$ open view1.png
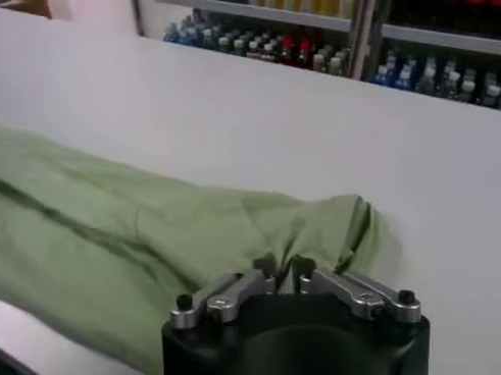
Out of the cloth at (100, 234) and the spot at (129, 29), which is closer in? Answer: cloth at (100, 234)
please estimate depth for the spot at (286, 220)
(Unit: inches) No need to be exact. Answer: 13
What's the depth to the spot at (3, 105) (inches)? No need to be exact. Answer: 21
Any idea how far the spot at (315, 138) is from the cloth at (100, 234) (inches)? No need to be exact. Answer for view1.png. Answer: 11
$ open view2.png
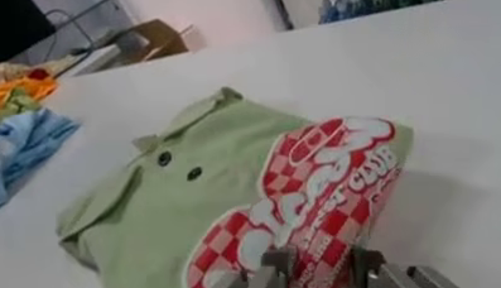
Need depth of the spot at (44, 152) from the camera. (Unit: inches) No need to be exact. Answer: 28
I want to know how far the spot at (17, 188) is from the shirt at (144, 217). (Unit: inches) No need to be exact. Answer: 15
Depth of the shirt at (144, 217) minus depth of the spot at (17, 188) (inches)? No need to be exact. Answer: -12
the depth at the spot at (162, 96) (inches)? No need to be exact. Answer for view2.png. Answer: 27
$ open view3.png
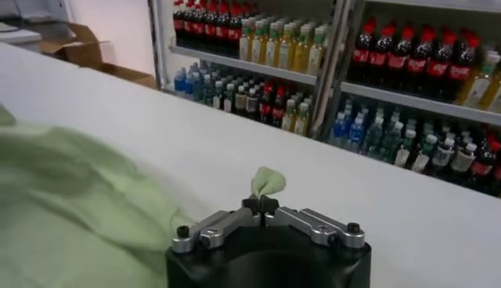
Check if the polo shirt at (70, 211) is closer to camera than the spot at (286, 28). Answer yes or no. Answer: Yes
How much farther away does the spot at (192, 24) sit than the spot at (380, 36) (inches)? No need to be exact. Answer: 13
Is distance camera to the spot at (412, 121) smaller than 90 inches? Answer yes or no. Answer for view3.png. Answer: Yes
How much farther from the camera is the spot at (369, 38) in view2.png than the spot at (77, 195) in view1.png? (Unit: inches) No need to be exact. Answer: 4
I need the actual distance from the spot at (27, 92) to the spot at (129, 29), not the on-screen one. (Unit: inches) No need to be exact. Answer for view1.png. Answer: 86
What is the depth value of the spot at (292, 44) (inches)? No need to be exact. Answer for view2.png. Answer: 23
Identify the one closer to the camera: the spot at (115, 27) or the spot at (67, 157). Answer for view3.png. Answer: spot at (67, 157)
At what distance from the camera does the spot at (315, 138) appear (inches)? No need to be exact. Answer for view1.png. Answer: 18
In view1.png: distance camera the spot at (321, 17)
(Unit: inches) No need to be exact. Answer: 48
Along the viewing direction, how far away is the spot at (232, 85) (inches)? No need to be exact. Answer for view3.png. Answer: 57
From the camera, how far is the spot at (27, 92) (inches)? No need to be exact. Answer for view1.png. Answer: 23
